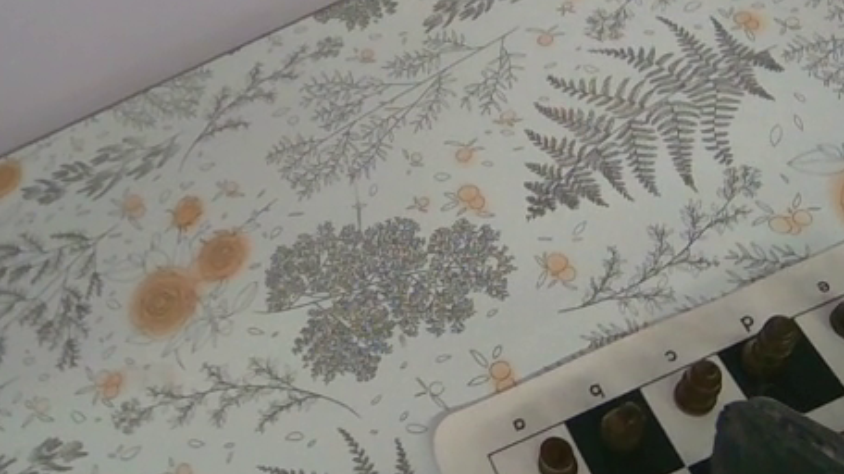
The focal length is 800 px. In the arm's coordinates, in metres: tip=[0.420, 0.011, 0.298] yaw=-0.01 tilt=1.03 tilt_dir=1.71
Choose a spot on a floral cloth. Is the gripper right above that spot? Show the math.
Floral cloth: at (670, 86)
Going straight down, the gripper lands: below the image
Error right in the image ≈ 0.118 m
Error up in the image ≈ 0.244 m
Image right, in the arm's axes = (cos(yaw), sin(yaw)) = (cos(-0.01), sin(-0.01)) = (1.000, -0.010)
Image up, in the arm's axes = (-sin(yaw), cos(yaw)) = (0.010, 1.000)
Move = error right × image right + error up × image up = 0.118 × (1.000, -0.010) + 0.244 × (0.010, 1.000) = (0.120, 0.243) m
New position = tip + move = (0.420, 0.011) + (0.120, 0.243) = (0.540, 0.254) m
Length of the move = √(0.120² + 0.243²) = 0.271 m
Lined up (within 0.02 m)? 0.271 ≥ 0.02, so no
